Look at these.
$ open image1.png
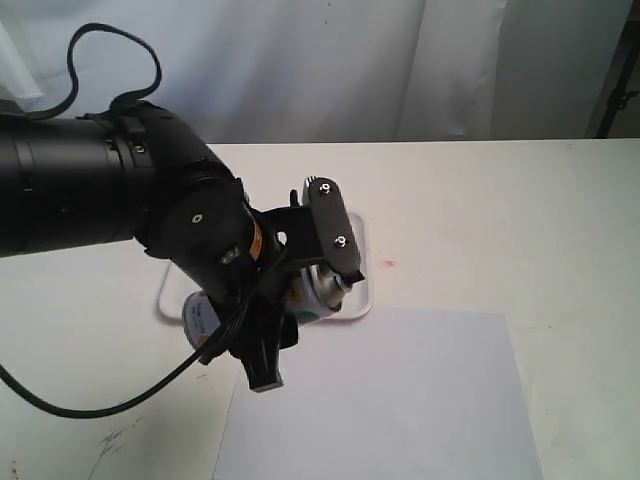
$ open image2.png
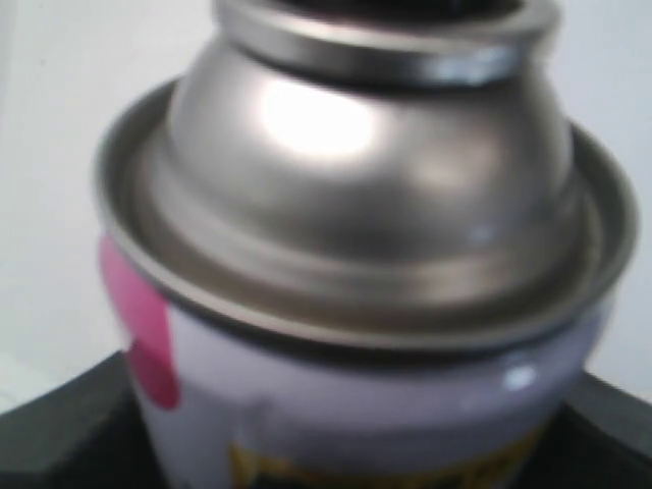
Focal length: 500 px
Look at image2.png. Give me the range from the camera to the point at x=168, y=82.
The point at x=168, y=82 sits about 9.5 in away.
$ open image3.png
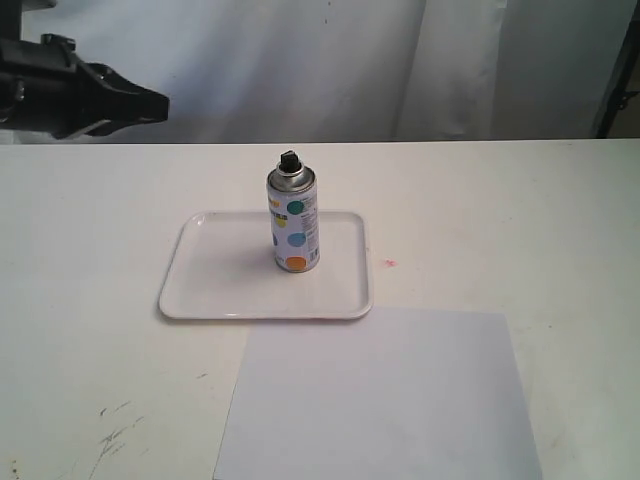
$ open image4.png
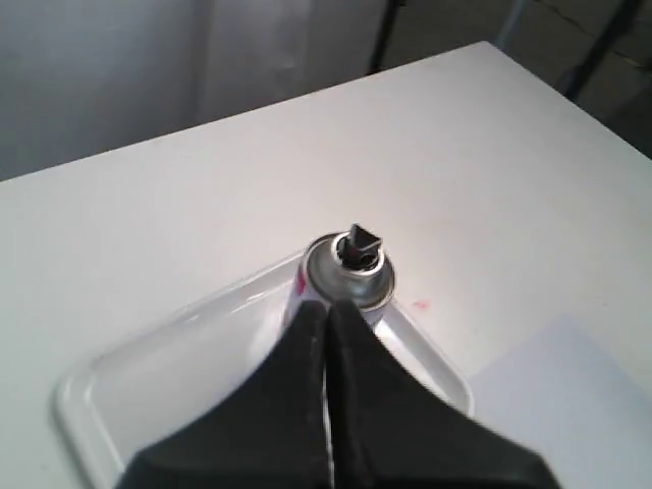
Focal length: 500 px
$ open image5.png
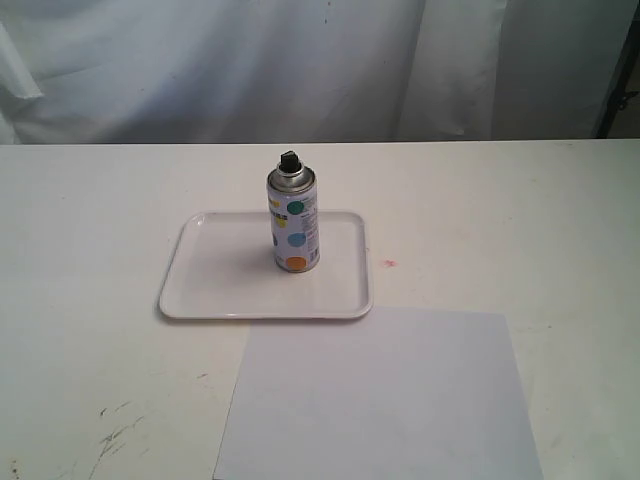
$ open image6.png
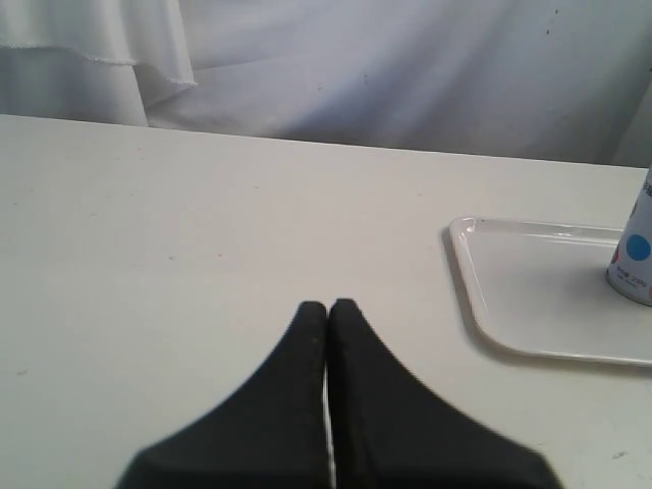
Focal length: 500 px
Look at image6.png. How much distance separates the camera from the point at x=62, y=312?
I'd say 15.7 in.
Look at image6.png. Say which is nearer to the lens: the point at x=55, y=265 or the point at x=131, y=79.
Pretty sure it's the point at x=55, y=265.
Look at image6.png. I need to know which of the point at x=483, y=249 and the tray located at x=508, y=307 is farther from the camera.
The point at x=483, y=249 is the farther one.
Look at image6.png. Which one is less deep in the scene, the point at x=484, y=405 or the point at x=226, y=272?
That would be the point at x=484, y=405.
